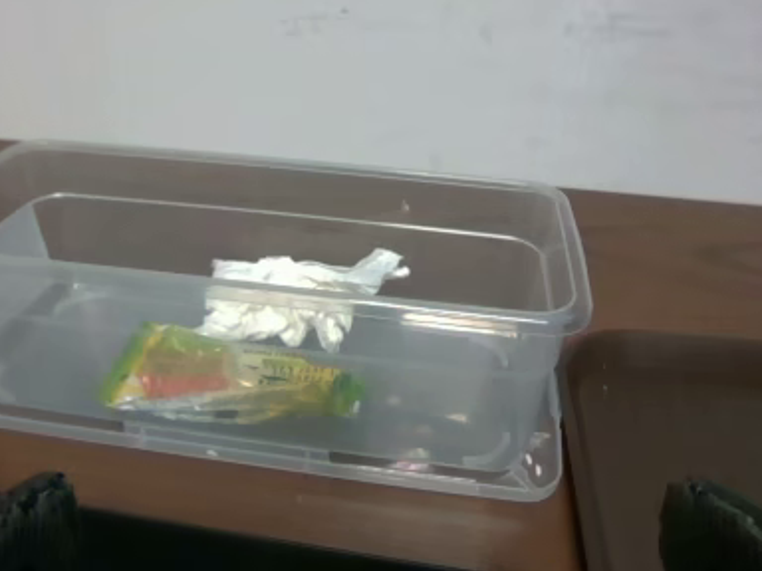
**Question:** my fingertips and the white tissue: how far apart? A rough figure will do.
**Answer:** 19 centimetres.

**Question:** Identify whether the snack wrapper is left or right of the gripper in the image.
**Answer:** Left.

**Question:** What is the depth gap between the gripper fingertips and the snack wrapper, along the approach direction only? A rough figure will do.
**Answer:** 18 centimetres.

